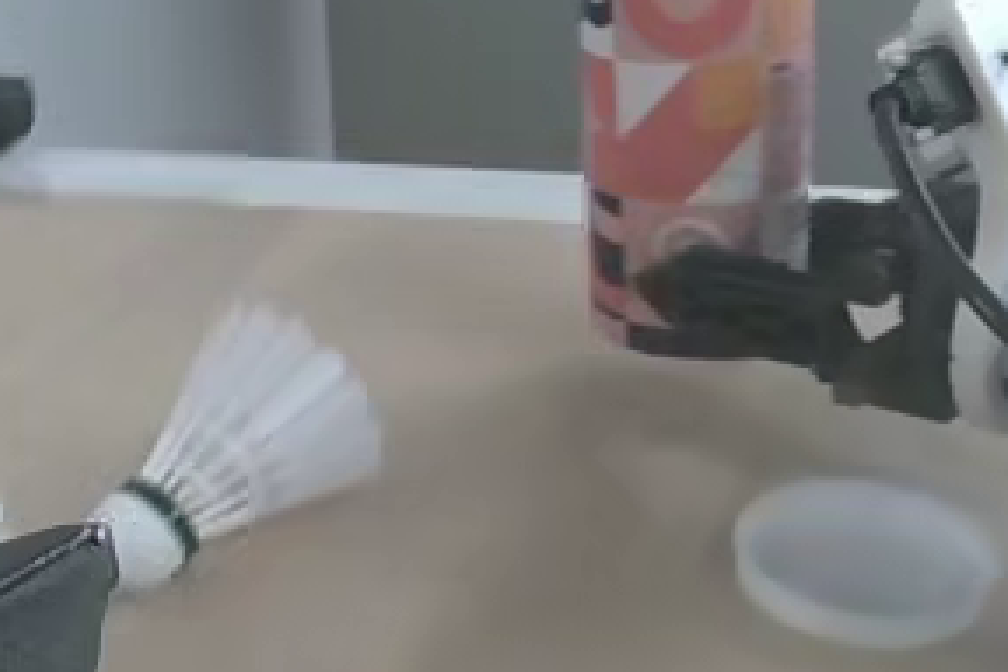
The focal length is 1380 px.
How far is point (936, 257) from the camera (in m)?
0.36
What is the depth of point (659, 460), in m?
0.43
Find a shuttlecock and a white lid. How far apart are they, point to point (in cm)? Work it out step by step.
Shuttlecock: pixel (274, 425), depth ≈ 38.1 cm
White lid: pixel (873, 565), depth ≈ 37.0 cm
Gap across the image ≈ 16.7 cm
Depth gap = 38.1 - 37.0 = 1.1 cm
Straight-line distance = √(gap across the image² + depth gap²) = √(16.7² + 1.1²) = 16.7 cm
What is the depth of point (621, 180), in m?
0.44
